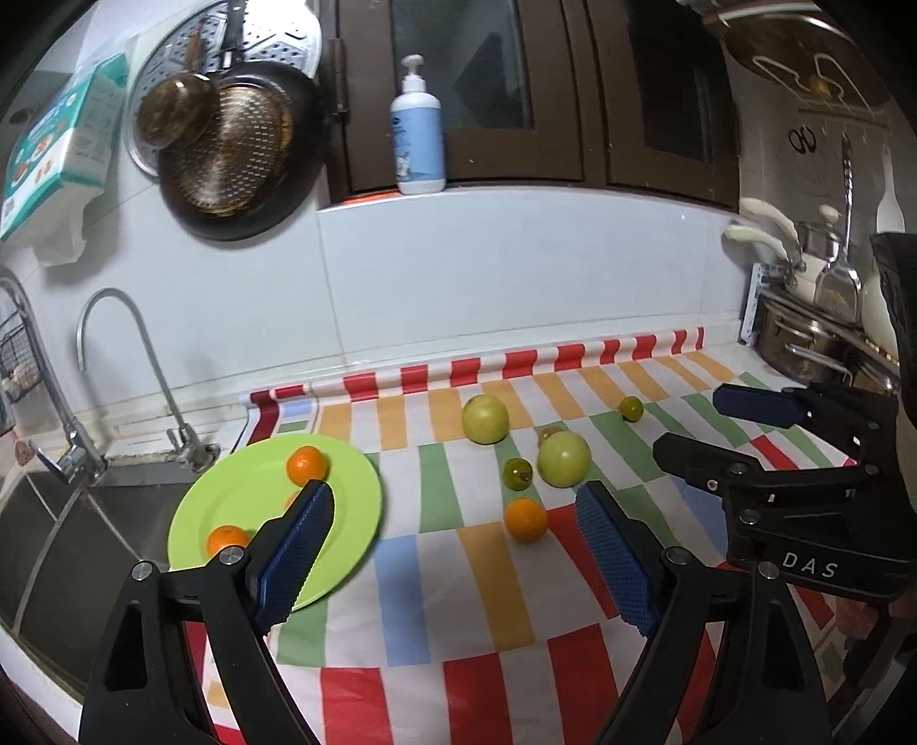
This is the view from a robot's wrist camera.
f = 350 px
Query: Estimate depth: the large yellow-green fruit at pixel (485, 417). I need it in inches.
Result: 13.6 inches
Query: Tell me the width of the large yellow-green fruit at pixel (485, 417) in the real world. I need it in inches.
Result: 1.8 inches
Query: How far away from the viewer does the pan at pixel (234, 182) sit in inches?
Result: 10.8 inches
